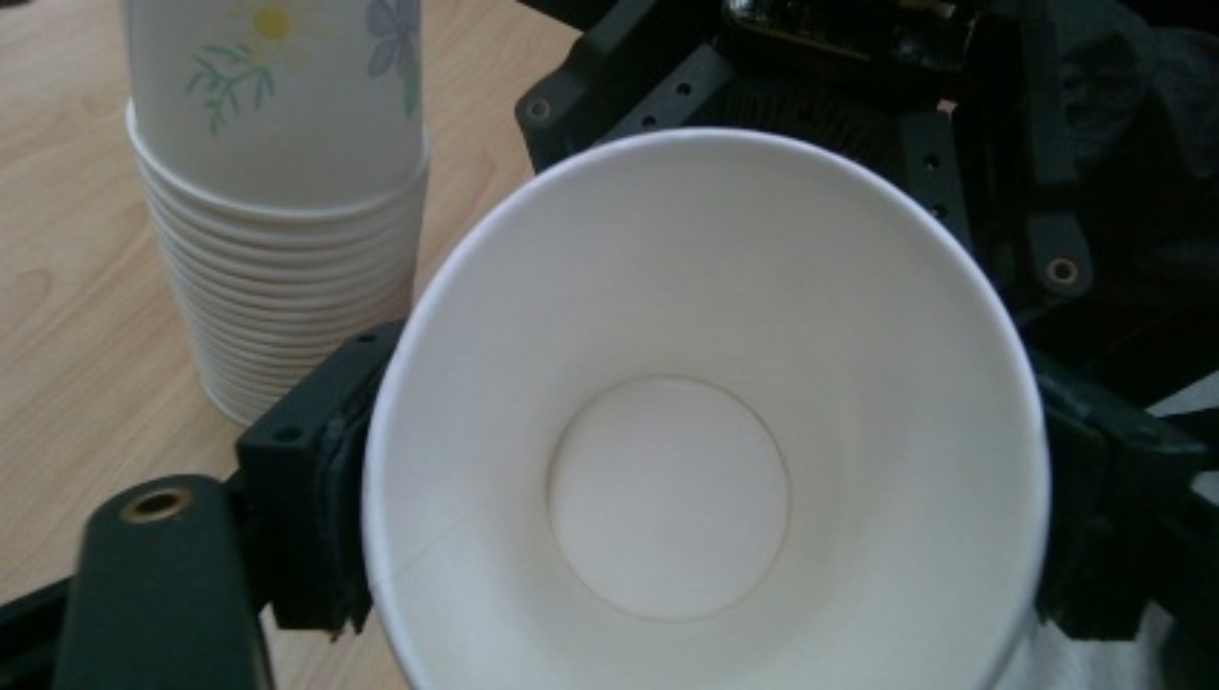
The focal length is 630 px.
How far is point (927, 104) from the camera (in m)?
0.121
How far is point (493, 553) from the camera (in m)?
0.088
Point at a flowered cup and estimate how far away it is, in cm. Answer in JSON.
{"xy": [271, 79], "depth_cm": 13.0}
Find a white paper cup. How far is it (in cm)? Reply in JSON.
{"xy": [708, 478], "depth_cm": 11.2}
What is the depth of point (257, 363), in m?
0.191
